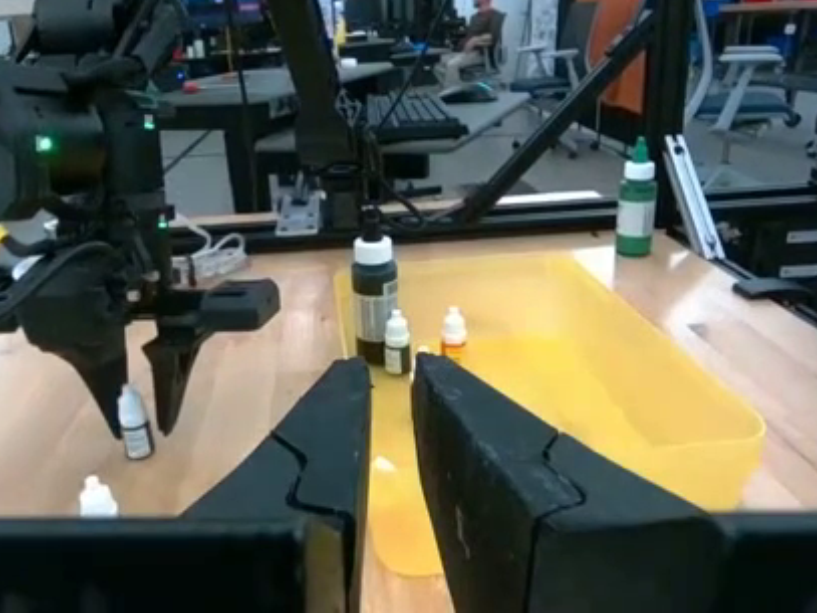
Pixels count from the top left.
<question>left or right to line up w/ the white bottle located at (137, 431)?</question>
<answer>Left.</answer>
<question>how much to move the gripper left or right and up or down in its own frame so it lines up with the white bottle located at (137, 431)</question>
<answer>Left by 13 cm, down by 18 cm.</answer>
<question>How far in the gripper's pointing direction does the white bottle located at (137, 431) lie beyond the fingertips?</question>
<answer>Around 24 cm.</answer>
